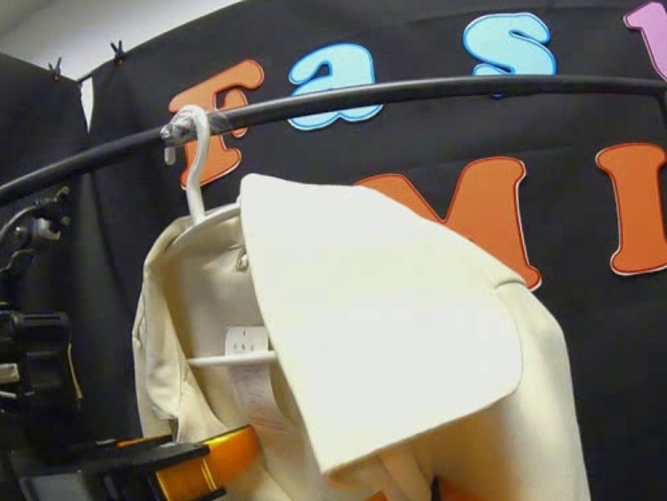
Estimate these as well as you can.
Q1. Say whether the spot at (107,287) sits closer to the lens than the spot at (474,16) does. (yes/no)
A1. No

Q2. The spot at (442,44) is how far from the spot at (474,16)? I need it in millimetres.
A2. 125mm

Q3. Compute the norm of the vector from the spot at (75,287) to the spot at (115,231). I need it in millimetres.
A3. 230mm

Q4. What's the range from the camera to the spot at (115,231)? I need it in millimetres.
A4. 1122mm

